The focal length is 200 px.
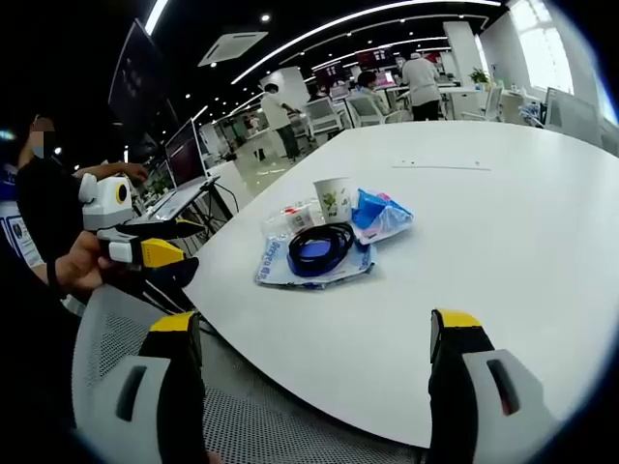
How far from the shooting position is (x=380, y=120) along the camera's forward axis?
7.023ft

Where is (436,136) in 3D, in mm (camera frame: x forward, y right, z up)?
(619, 471, 347)

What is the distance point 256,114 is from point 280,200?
5.37 m

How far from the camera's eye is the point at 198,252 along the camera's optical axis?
0.55 metres

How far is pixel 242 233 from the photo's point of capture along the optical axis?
0.53 meters

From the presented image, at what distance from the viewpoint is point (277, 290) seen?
0.32 m

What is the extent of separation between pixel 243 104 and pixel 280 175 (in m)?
3.51

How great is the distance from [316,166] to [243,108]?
5.68 metres

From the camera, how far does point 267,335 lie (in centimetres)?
25.7

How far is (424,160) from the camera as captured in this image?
49.6 cm

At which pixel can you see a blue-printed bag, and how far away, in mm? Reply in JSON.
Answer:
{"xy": [276, 271], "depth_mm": 353}

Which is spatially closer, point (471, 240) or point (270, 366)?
point (270, 366)

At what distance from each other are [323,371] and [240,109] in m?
6.35

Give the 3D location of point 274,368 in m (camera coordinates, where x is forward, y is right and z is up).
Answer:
(0.211, -0.048, -0.178)

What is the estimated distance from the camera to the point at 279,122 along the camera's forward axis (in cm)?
306.9

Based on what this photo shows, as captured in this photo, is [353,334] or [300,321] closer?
[353,334]

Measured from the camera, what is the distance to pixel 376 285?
263 mm

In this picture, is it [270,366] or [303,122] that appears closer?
[270,366]
